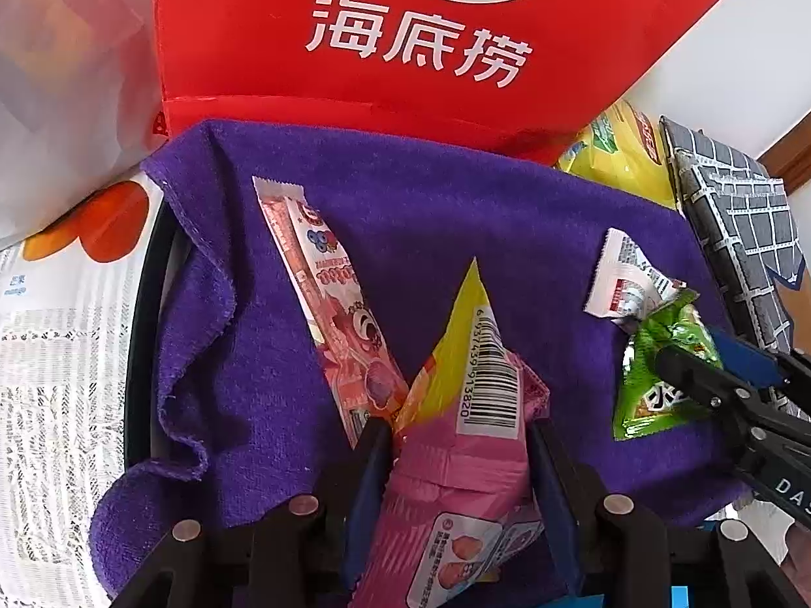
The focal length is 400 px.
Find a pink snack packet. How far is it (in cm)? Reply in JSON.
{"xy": [465, 461], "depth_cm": 9.7}
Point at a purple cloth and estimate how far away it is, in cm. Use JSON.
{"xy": [256, 370], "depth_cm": 14.4}
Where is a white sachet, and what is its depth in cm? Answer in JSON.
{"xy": [628, 285], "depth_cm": 22.3}
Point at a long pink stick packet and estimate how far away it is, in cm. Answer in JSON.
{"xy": [328, 298], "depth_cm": 14.0}
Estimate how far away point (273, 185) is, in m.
0.139
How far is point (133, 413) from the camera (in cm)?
9.4
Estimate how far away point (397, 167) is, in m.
0.186
